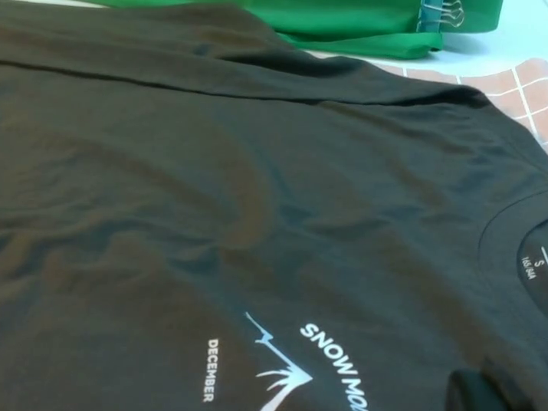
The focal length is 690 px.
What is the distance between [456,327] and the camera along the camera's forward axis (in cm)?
36.1

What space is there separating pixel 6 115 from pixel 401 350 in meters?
0.31

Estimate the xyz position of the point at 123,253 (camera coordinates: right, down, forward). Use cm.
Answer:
(-8.1, 2.6, 37.4)

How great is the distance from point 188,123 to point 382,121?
5.96 inches

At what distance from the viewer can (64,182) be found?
424 millimetres

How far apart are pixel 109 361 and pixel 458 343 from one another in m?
0.17

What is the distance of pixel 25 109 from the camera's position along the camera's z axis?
0.49 metres

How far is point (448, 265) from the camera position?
403 mm

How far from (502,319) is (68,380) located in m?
0.22

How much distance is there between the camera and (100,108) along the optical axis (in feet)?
1.65

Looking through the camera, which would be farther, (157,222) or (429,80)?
(429,80)

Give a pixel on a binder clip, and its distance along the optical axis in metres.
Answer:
(442, 13), 0.667 metres

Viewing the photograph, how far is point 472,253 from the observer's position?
41.7 cm

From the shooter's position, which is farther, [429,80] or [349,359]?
[429,80]

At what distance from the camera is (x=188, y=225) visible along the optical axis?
40.4 cm

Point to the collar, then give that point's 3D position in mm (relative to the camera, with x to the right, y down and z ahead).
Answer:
(546, 212), at (184, 4, 466)

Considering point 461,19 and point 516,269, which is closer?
point 516,269

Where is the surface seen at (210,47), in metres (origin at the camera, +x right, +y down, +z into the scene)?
(-0.054, -0.136, 0.606)

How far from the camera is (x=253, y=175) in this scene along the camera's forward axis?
0.46m
